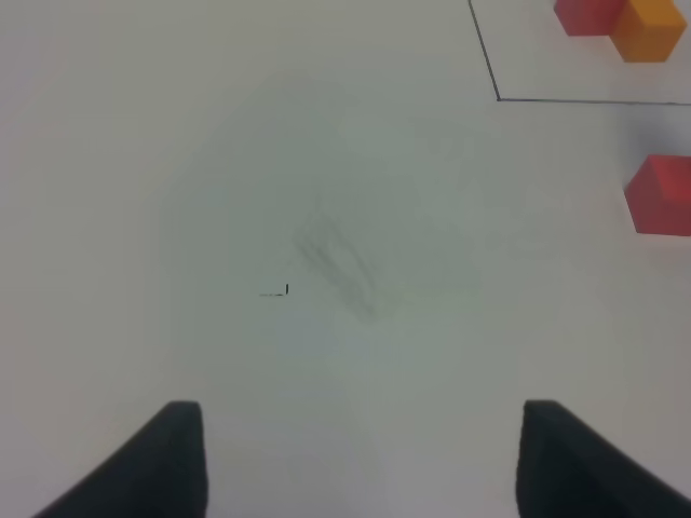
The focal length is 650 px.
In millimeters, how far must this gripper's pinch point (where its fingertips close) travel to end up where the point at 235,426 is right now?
263

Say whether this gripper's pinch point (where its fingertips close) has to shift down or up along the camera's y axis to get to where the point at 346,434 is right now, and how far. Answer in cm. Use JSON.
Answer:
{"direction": "down", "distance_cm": 6.7}

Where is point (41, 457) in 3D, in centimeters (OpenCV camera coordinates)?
(-16.5, 10.4, 35.3)

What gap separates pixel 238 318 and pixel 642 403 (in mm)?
252

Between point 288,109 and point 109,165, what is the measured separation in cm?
14.4

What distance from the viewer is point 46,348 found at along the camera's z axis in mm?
390

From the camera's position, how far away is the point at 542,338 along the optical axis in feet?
1.376

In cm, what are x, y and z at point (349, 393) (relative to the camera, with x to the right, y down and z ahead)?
(-0.1, 7.7, 38.7)

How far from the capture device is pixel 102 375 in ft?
1.255

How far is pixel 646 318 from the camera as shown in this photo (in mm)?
436

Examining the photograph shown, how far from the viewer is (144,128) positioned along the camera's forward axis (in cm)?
50.1

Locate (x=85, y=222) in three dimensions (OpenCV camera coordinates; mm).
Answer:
(-179, -27, 445)

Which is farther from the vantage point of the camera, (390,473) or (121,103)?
(121,103)

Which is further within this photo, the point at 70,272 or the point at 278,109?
the point at 278,109

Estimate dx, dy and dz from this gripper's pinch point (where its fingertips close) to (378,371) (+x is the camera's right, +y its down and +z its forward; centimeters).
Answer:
(1.3, 3.6, 27.3)

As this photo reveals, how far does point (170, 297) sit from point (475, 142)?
0.266 m

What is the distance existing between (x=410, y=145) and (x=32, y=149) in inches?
11.02

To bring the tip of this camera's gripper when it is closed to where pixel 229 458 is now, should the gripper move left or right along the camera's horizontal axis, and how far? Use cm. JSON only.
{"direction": "left", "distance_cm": 7.0}

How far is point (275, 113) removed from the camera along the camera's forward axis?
0.523 meters

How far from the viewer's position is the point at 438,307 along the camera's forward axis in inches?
16.82

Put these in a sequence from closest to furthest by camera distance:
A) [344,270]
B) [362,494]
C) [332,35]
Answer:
[362,494] → [344,270] → [332,35]

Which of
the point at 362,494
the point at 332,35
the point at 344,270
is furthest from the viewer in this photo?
the point at 332,35

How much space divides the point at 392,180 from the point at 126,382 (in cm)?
23.5

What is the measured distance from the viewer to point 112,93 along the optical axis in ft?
1.705

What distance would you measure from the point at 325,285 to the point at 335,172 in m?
0.103

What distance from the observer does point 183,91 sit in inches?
20.80
